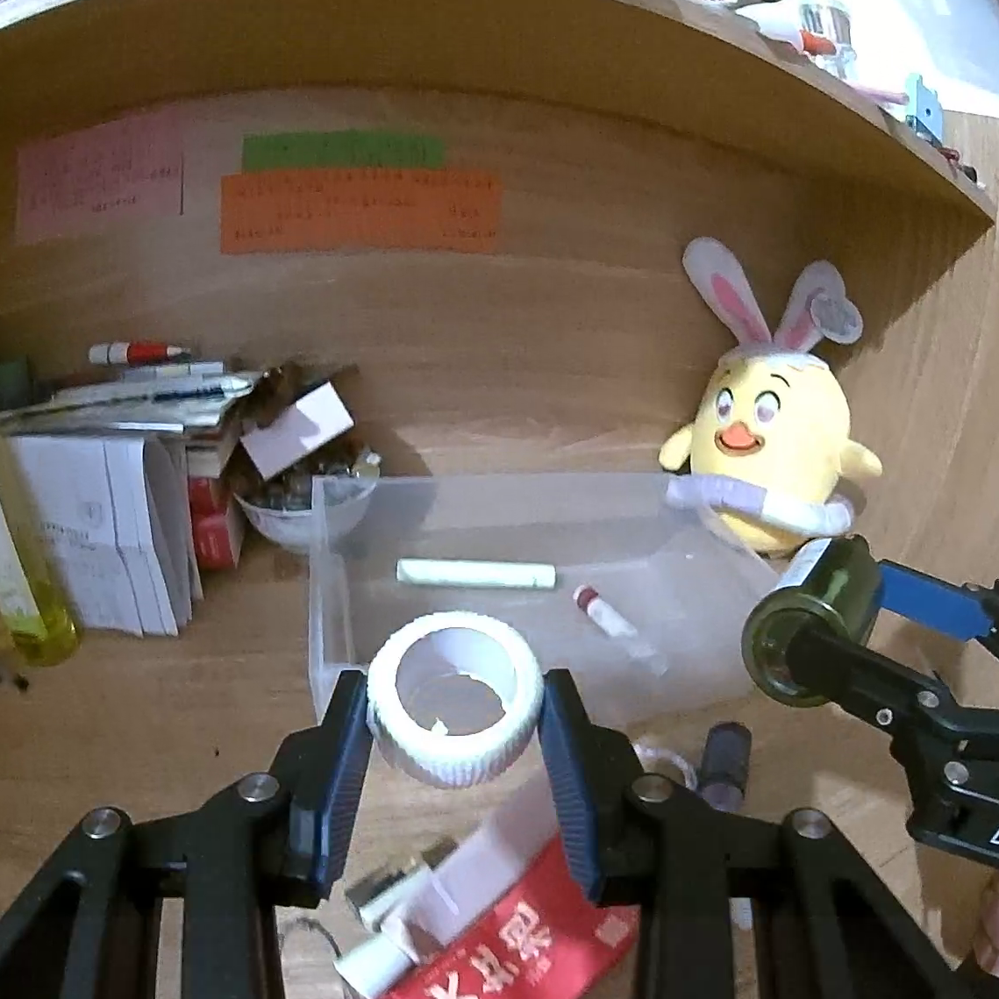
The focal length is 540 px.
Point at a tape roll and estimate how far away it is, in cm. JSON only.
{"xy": [440, 646], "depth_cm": 12.4}
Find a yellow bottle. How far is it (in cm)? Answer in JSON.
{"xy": [21, 602], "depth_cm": 24.4}
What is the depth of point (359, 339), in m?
0.389
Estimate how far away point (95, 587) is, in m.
0.281
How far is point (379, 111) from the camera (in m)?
0.288
